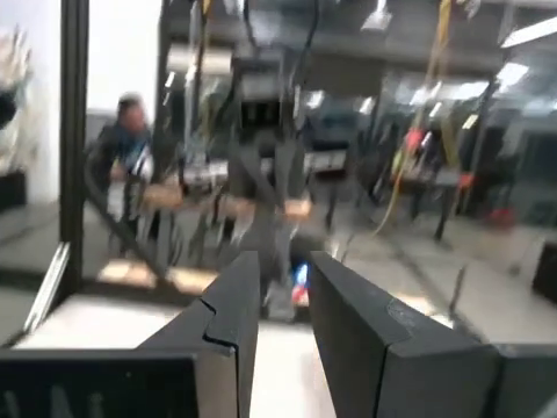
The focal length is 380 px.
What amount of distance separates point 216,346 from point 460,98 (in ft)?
13.644

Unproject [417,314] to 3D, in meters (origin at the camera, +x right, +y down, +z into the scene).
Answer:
(0.026, 0.020, 0.073)

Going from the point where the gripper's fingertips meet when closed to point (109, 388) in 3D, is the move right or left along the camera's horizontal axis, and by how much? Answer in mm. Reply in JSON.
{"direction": "left", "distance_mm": 20}

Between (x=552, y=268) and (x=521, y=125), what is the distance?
1.527m

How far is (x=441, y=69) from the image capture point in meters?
3.572

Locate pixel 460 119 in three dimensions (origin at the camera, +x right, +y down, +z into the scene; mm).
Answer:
(1736, -864, 3721)

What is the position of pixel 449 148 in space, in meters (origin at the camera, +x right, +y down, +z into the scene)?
(1.656, -0.593, 3.767)

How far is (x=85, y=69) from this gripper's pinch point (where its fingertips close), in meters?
0.681

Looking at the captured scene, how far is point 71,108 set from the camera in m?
0.616

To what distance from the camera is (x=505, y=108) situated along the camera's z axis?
3760 millimetres

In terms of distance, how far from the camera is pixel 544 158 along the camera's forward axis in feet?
12.757

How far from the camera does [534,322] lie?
7.546 feet

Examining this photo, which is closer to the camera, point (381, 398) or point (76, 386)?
point (76, 386)

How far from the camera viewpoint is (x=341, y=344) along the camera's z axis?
0.083 meters

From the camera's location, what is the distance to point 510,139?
150.54 inches

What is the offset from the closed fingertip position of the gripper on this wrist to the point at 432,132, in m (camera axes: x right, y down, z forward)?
(1.464, -0.748, 3.600)

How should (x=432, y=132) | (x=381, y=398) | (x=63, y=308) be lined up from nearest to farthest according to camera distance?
1. (x=381, y=398)
2. (x=63, y=308)
3. (x=432, y=132)

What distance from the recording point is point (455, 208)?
3.939 metres

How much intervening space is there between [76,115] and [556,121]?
447.5cm

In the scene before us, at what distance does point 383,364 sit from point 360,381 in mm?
12

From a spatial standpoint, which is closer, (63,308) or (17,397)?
(17,397)

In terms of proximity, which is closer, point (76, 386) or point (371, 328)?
point (76, 386)

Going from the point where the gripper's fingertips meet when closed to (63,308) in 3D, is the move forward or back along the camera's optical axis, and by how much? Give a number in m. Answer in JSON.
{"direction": "forward", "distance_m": 0.459}

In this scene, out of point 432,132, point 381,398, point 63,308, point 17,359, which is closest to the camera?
point 17,359

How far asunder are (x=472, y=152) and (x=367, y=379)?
422.3 cm

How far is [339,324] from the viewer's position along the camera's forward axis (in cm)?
8.4

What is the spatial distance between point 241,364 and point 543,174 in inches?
184.90
